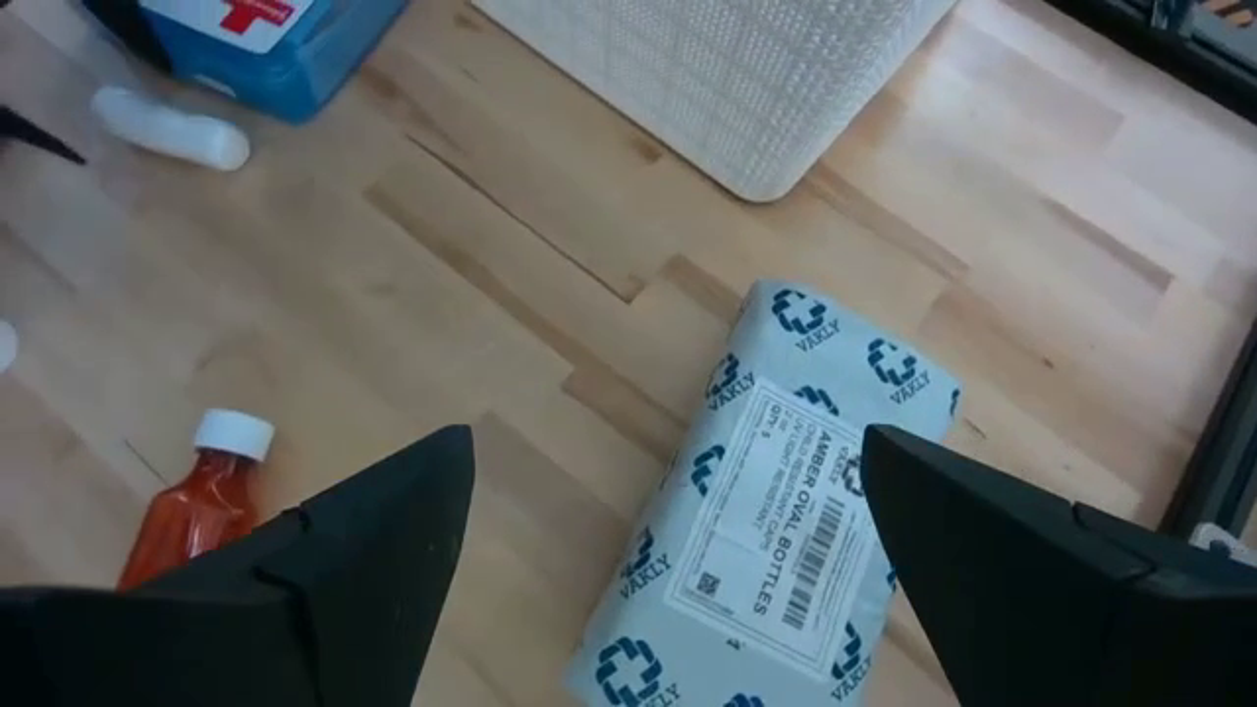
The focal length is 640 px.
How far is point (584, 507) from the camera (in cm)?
30.9
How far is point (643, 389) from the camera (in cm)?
33.0
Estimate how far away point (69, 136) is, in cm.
35.5
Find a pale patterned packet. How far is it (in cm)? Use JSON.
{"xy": [788, 531], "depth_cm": 26.6}
